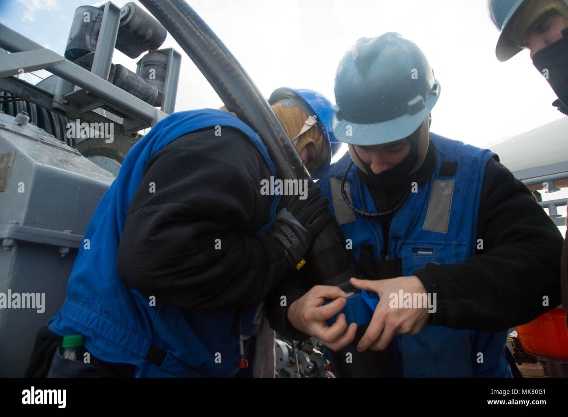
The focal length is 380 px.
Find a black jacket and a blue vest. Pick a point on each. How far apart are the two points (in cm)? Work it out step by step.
Black jacket: at (482, 274), depth ≈ 70.7 cm
Blue vest: at (132, 311), depth ≈ 67.9 cm
Gap in the image plane ≈ 64.2 cm
Depth gap = 70.7 - 67.9 = 2.8 cm
Distance = sqrt(gap in the image plane^2 + depth gap^2) = sqrt(64.2^2 + 2.8^2) = 64.3 cm
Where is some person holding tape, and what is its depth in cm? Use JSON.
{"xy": [422, 231], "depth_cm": 89.1}
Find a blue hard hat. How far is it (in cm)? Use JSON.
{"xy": [382, 91], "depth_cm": 90.5}
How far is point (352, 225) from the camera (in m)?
0.989
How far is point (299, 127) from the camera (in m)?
1.106
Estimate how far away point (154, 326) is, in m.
0.693
